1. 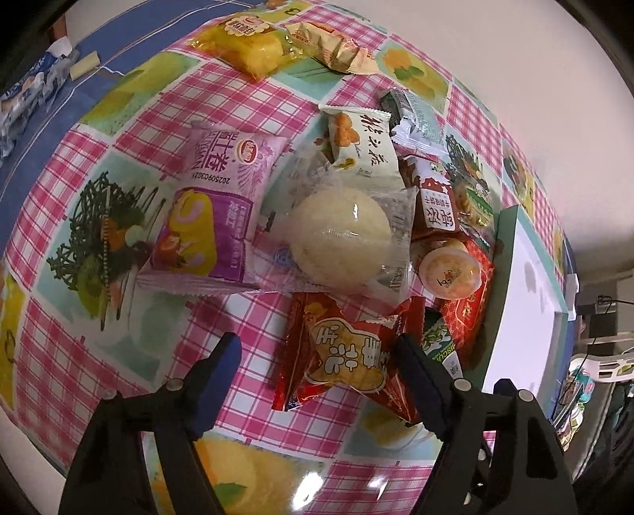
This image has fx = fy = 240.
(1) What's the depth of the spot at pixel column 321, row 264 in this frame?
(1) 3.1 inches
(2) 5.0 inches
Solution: (2) 5.0 inches
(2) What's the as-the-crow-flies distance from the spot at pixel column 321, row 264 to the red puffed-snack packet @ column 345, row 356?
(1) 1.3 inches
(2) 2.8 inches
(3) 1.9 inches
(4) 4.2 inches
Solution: (3) 1.9 inches
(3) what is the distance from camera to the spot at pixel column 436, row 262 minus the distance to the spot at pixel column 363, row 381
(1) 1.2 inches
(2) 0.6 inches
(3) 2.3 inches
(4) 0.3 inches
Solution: (3) 2.3 inches
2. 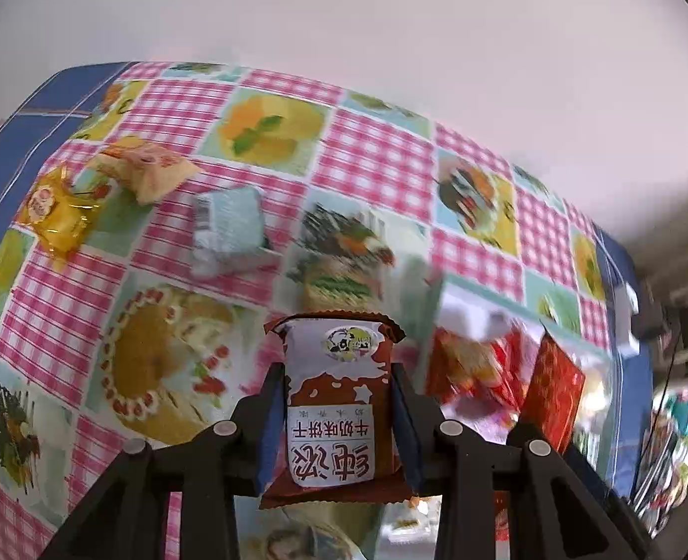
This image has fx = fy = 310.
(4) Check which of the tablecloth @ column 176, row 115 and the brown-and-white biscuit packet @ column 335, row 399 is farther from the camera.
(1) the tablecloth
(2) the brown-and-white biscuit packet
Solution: (1) the tablecloth
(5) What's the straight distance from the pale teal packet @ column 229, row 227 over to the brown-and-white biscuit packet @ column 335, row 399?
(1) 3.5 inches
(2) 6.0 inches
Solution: (2) 6.0 inches
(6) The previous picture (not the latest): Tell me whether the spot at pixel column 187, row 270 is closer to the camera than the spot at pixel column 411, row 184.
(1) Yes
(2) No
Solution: (1) Yes
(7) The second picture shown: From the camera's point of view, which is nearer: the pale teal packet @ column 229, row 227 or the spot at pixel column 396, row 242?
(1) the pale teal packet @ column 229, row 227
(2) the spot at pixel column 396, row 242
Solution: (1) the pale teal packet @ column 229, row 227
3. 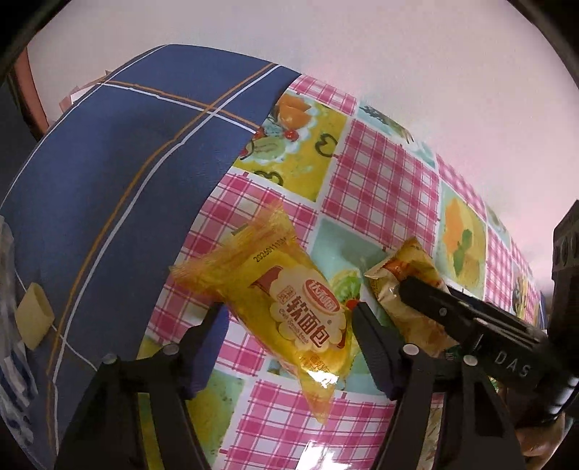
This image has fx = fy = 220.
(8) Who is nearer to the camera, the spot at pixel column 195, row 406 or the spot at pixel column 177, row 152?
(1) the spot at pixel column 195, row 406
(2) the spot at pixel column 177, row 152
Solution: (1) the spot at pixel column 195, row 406
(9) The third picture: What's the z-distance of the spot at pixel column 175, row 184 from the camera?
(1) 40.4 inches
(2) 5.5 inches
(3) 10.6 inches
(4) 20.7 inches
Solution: (2) 5.5 inches
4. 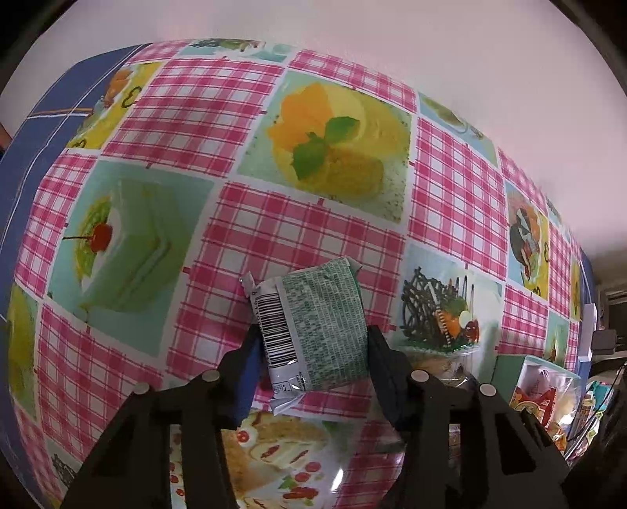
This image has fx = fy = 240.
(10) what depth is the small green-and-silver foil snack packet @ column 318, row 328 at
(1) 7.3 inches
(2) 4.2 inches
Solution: (2) 4.2 inches
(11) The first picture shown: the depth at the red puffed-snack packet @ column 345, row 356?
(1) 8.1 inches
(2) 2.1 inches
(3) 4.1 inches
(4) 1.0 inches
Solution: (3) 4.1 inches
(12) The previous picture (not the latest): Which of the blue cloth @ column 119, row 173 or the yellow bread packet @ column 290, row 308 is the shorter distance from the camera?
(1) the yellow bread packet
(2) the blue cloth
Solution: (1) the yellow bread packet
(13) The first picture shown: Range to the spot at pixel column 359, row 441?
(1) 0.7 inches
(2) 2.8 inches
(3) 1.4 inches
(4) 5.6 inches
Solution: (4) 5.6 inches
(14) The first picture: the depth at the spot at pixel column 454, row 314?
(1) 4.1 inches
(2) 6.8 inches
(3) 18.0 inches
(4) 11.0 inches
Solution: (2) 6.8 inches
